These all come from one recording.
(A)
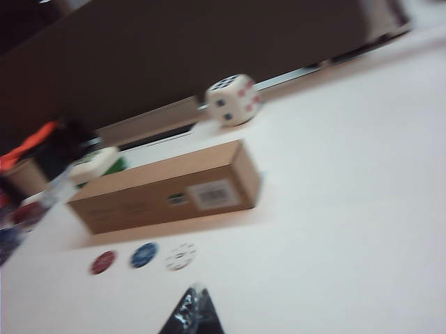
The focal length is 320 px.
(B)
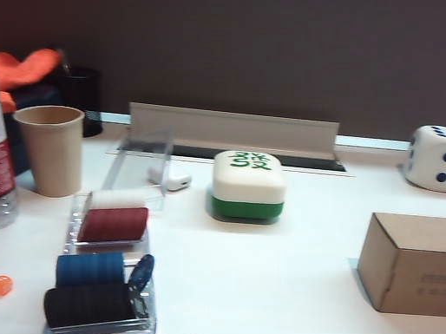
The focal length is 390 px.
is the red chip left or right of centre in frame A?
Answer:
left
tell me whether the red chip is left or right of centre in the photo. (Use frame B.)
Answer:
left
